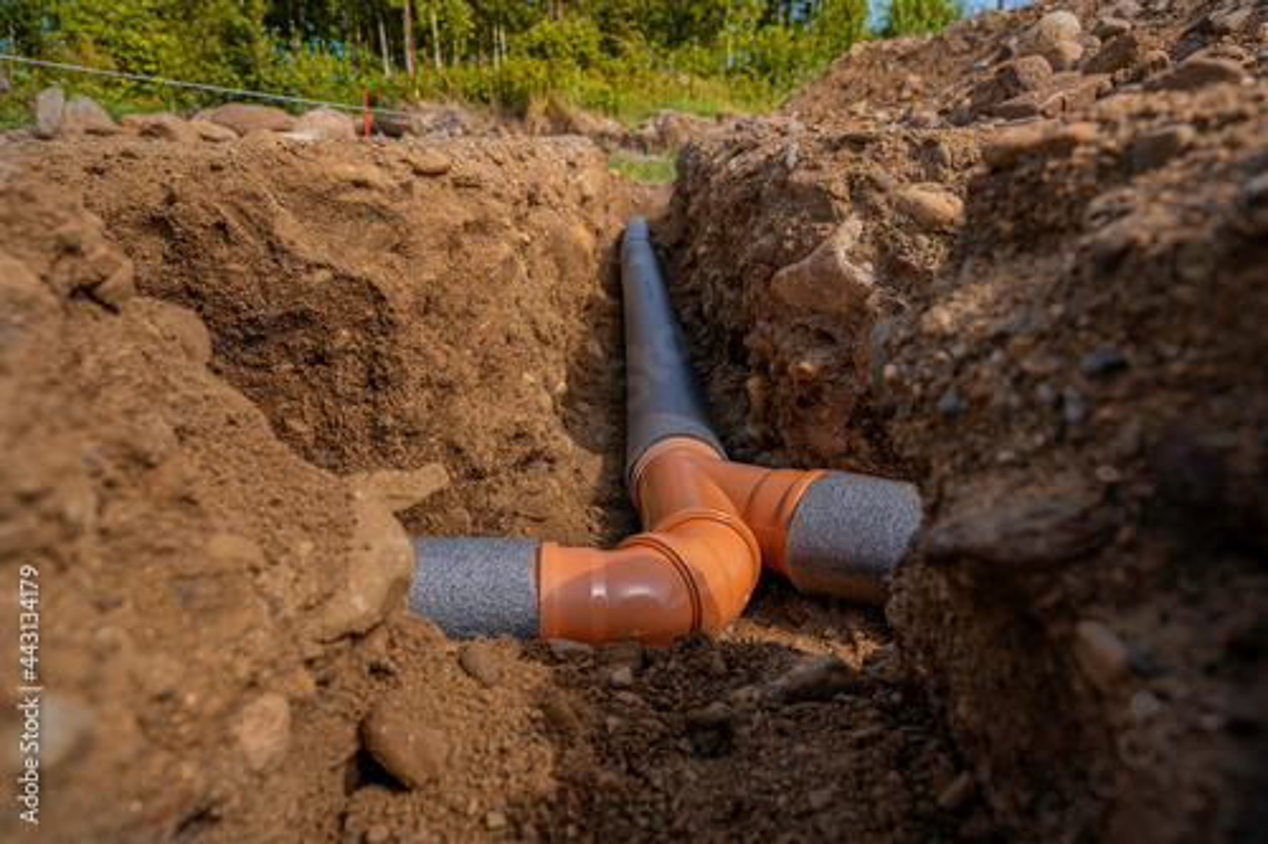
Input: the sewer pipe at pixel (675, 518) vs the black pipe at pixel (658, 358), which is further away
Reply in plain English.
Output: The black pipe is more distant.
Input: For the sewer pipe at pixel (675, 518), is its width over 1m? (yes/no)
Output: no
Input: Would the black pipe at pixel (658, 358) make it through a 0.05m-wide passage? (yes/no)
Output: no
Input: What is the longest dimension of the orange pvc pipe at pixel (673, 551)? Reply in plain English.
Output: It's about 0.388m long.
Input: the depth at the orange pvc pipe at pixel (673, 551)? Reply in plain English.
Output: It's 0.923m away.
